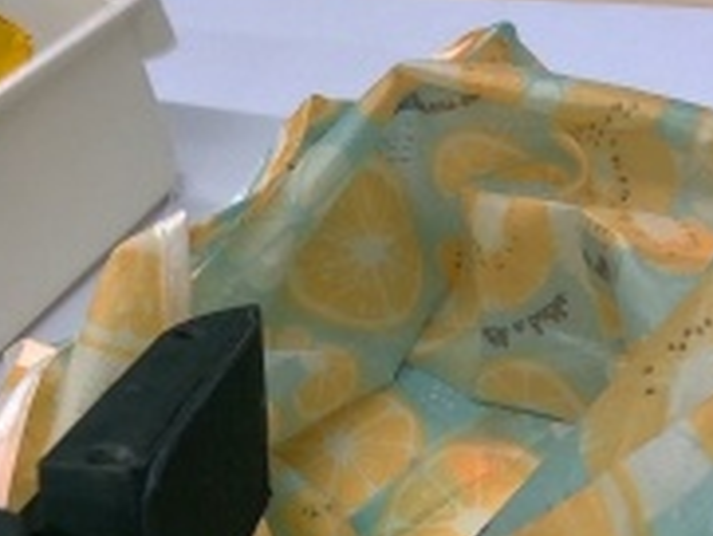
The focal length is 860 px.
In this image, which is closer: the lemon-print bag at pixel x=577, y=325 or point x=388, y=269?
the lemon-print bag at pixel x=577, y=325
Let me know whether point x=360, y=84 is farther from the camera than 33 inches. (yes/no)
no
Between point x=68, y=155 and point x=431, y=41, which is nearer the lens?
point x=68, y=155
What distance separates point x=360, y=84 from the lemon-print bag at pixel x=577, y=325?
9.1 inches
